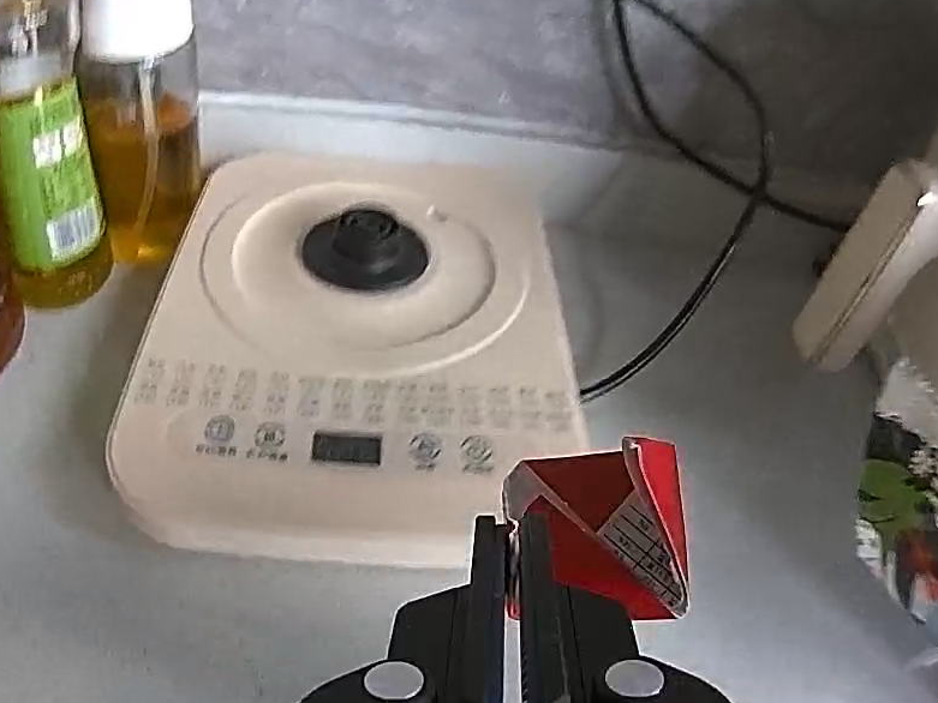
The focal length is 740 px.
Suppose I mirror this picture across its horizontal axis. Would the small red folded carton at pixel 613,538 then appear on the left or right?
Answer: right
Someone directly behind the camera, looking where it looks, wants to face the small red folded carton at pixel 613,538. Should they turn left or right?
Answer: right
